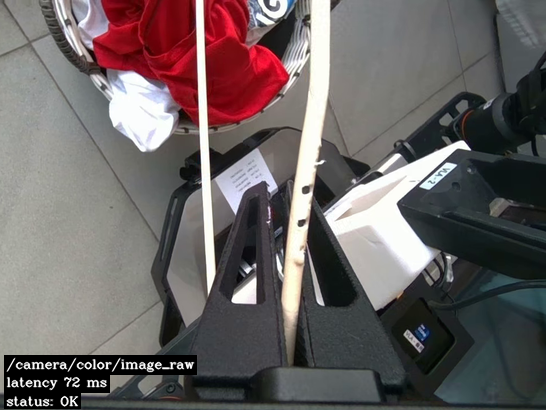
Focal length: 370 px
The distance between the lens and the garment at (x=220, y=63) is 455 millimetres.
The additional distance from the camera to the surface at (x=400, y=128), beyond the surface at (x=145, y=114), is 808 millimetres.
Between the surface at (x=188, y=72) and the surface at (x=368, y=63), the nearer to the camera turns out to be the surface at (x=188, y=72).
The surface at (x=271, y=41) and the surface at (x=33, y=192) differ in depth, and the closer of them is the surface at (x=271, y=41).
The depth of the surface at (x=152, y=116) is 464 millimetres.
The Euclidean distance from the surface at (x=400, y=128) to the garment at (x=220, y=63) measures 950 millimetres.
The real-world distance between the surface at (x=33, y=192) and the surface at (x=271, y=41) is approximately 540 millimetres.
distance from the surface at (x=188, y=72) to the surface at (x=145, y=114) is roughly 88 millimetres
